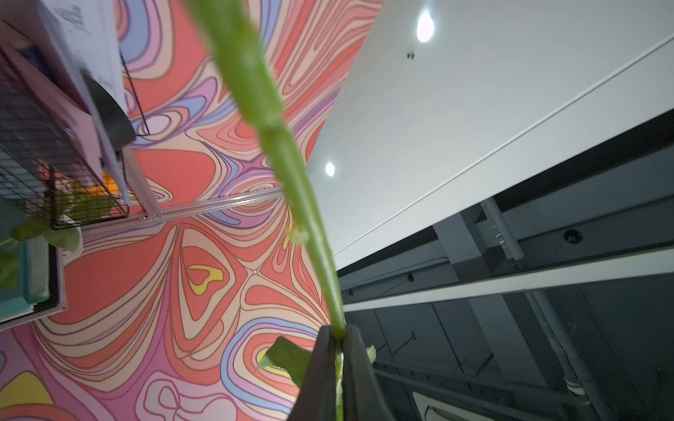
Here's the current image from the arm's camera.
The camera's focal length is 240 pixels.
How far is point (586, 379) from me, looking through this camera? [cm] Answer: 122.4 cm
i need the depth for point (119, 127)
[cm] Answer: 31.0 cm
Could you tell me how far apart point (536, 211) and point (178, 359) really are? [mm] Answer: 1871 mm
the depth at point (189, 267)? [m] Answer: 0.757 m
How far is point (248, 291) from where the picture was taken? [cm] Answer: 79.0 cm
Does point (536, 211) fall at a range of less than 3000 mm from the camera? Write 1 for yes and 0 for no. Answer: 1
